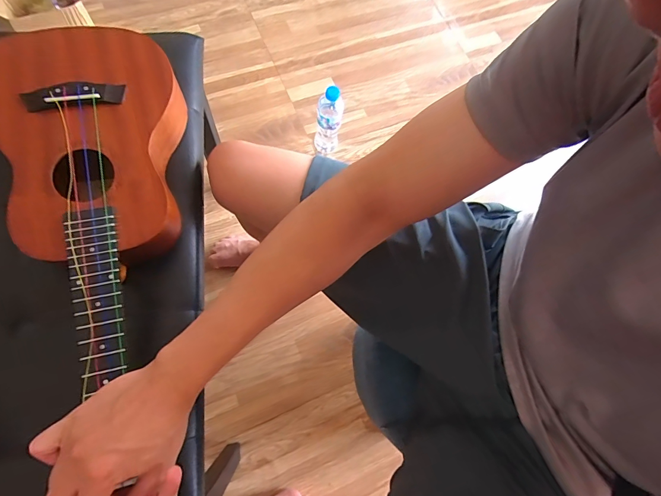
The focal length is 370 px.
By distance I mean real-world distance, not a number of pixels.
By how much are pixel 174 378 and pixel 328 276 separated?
16.3 centimetres

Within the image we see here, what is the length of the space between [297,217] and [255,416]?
26.56 inches

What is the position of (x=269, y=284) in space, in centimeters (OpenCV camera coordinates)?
(-5.4, 3.3, 32.9)

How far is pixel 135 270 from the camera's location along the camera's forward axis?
0.448m

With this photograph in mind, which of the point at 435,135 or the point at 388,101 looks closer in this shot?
the point at 435,135

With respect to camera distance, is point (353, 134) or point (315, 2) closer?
point (353, 134)

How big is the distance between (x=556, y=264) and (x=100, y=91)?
1.594ft

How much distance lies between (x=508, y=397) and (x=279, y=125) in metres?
0.938

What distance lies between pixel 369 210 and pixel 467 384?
23.1cm

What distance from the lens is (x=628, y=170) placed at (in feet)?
0.747

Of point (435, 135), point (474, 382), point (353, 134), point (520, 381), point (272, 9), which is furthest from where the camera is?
point (272, 9)

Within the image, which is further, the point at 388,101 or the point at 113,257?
the point at 388,101

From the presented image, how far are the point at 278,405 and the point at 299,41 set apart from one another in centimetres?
111.7

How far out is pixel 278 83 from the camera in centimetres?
115.0

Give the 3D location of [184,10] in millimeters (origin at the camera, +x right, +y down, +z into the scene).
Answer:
(-489, -794, 1233)

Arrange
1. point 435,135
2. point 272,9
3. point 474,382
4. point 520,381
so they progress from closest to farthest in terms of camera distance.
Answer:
1. point 435,135
2. point 520,381
3. point 474,382
4. point 272,9

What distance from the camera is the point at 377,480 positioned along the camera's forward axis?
0.828 metres

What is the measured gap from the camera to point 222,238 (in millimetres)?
946

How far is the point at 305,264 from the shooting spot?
0.336 metres

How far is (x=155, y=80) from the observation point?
44.6cm

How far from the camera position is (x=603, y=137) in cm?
23.1

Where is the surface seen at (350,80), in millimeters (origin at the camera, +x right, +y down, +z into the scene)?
(66, -540, 1193)

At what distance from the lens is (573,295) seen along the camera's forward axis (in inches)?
11.41
